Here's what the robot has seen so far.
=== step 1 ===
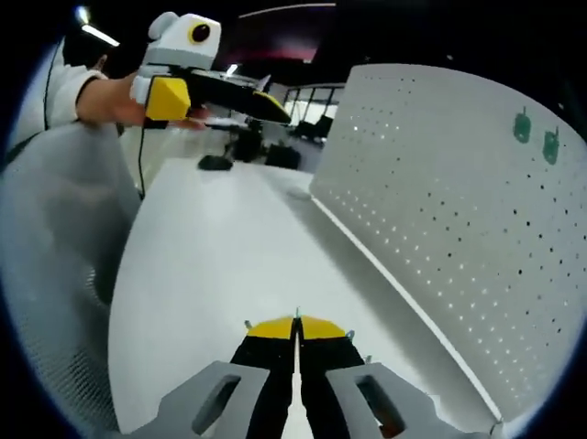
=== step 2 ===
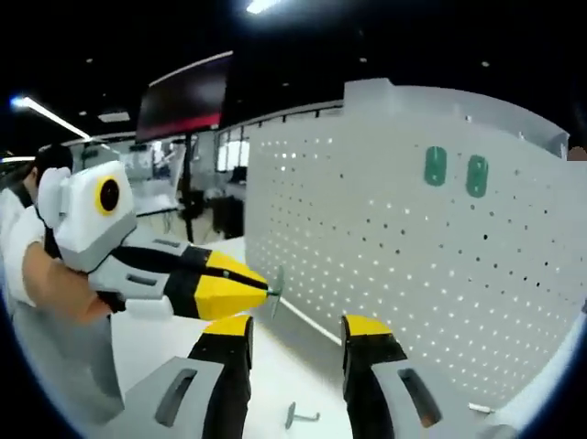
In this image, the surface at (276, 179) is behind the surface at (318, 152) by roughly 86mm.
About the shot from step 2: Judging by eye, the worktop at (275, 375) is 232mm from the camera.
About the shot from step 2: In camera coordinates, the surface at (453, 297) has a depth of 163mm.
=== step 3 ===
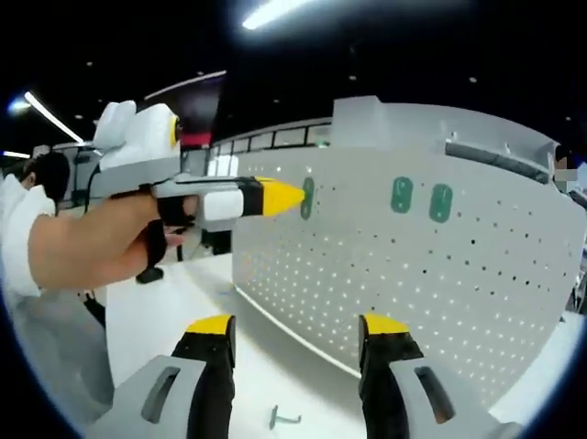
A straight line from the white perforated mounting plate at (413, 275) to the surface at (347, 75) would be 2791mm long.
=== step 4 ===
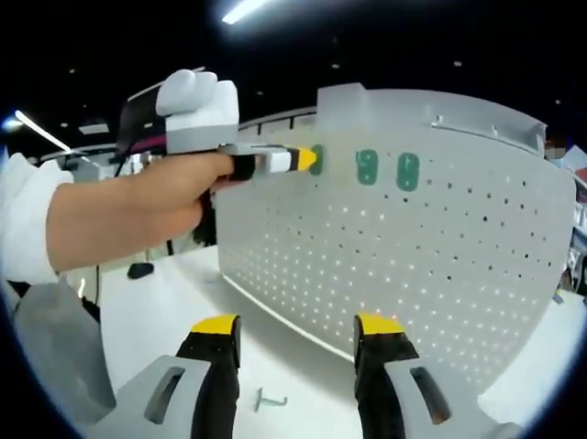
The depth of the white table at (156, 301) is 364mm.
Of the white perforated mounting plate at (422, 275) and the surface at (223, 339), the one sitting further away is the white perforated mounting plate at (422, 275).
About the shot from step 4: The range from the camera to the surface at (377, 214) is 225mm.
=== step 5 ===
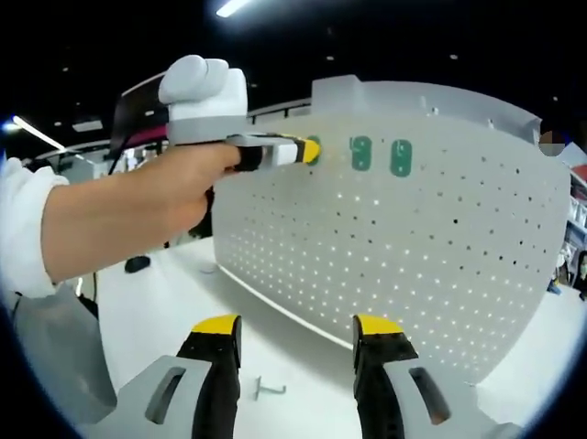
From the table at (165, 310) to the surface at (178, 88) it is 419mm.
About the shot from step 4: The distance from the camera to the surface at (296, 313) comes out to 351mm.
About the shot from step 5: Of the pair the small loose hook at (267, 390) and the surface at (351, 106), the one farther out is the surface at (351, 106).
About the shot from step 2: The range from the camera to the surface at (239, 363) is 64mm.
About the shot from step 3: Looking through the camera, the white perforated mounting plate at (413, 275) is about 208mm away.
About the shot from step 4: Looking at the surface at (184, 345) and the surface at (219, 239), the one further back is the surface at (219, 239).
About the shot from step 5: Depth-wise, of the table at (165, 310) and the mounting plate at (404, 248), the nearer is the mounting plate.
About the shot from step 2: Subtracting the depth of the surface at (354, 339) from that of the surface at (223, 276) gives 52mm.
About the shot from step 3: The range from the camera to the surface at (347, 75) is 1963mm.
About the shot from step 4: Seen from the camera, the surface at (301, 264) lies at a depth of 321mm.
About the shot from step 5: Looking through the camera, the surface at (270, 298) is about 404mm away.
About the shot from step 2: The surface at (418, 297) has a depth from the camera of 199mm.
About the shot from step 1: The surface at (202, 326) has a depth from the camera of 146mm.
